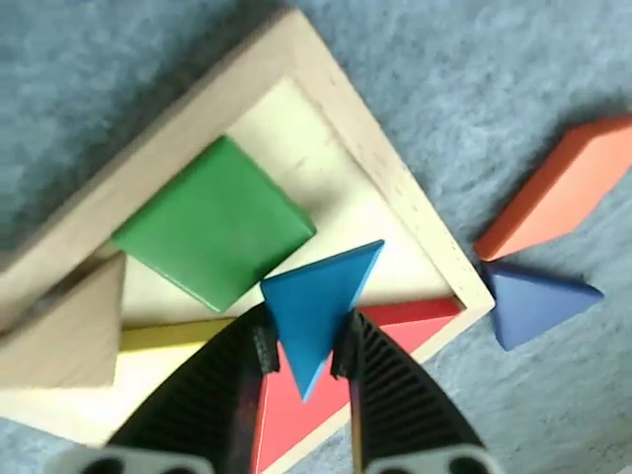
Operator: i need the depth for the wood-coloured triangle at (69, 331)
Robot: The wood-coloured triangle at (69, 331) appears at a camera distance of 9.9 centimetres.
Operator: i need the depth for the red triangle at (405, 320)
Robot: The red triangle at (405, 320) appears at a camera distance of 14.2 centimetres.
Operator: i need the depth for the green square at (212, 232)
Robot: The green square at (212, 232) appears at a camera distance of 10.1 centimetres.
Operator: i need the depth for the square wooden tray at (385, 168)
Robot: The square wooden tray at (385, 168) appears at a camera distance of 11.2 centimetres.
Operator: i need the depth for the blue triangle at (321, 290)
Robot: The blue triangle at (321, 290) appears at a camera distance of 11.0 centimetres.
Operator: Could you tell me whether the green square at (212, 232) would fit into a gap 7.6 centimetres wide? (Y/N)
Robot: Y
